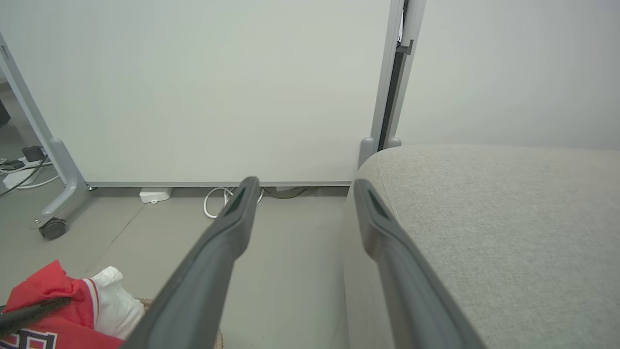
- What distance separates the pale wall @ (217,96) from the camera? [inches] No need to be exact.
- Looks like 25 in.
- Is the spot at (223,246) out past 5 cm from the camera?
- Yes.
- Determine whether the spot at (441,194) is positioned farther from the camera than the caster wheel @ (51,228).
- No.
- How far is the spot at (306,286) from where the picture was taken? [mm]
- Approximately 575 mm.
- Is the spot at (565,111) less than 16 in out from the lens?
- No.
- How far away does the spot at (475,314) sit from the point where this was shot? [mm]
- It's roughly 187 mm from the lens.
